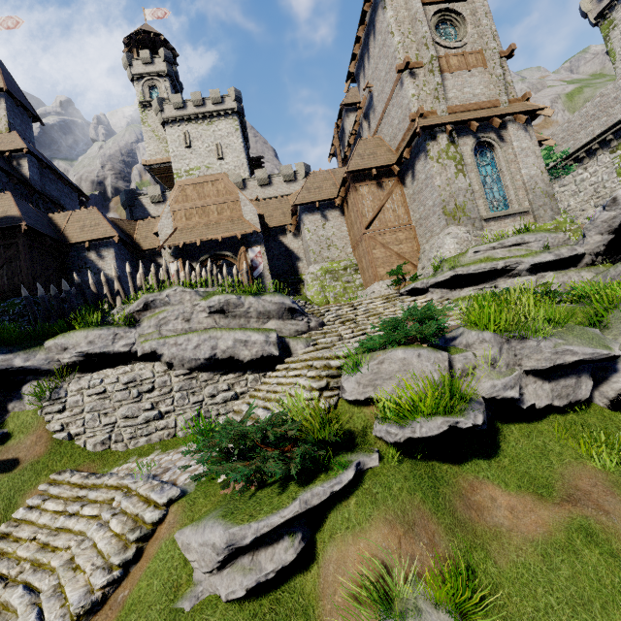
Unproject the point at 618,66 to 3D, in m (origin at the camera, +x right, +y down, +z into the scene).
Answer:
(38.82, -30.75, 39.12)

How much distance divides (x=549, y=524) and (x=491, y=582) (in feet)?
4.41

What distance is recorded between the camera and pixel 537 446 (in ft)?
20.0

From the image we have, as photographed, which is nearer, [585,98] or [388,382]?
[388,382]

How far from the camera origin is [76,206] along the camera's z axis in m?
27.9

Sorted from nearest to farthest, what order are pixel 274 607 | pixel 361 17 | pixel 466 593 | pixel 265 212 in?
pixel 466 593 → pixel 274 607 → pixel 361 17 → pixel 265 212

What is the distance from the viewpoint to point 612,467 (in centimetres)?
546

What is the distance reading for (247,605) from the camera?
438 centimetres

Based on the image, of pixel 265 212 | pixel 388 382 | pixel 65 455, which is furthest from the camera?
pixel 265 212

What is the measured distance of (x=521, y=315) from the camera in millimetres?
6621

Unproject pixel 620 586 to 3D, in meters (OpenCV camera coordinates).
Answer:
(4.16, 3.71, 4.17)

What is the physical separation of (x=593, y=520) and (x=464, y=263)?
34.6 ft

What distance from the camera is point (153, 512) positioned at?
226 inches

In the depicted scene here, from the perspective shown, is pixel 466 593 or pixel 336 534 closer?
pixel 466 593

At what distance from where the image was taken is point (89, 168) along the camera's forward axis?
77938 millimetres

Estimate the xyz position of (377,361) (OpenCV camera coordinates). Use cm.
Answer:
(136, 103, 627)

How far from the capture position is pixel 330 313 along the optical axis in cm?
1452

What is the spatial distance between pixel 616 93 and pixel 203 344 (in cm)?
3034

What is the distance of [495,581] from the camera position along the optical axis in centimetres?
436

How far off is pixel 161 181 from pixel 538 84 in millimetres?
90572

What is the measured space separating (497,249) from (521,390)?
30.0 feet

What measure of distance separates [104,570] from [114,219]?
77.9 feet
